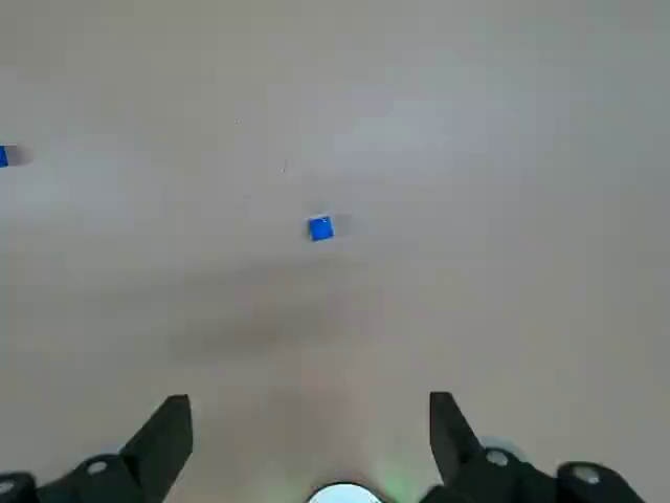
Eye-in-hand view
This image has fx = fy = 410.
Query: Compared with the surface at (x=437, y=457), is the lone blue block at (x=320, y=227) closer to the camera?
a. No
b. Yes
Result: a. No
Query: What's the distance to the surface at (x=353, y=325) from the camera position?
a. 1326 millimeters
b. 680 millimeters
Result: b. 680 millimeters
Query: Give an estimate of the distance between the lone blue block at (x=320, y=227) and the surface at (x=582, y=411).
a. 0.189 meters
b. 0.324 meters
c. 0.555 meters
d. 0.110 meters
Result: c. 0.555 meters
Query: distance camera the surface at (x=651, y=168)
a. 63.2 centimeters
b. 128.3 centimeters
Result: a. 63.2 centimeters
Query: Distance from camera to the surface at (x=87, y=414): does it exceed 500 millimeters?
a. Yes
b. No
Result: a. Yes
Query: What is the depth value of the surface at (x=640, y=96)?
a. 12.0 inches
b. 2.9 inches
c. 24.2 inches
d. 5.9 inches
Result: c. 24.2 inches
